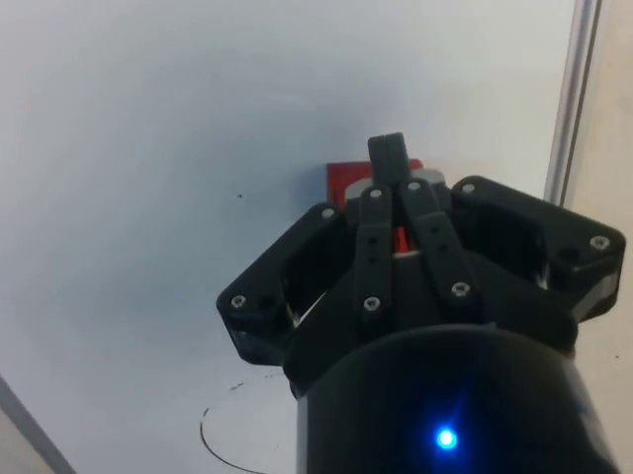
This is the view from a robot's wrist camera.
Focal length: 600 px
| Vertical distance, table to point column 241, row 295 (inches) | 5.9 |
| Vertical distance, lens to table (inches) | 10.4 |
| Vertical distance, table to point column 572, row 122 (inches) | 0.0 |
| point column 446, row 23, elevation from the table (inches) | 0.0 |
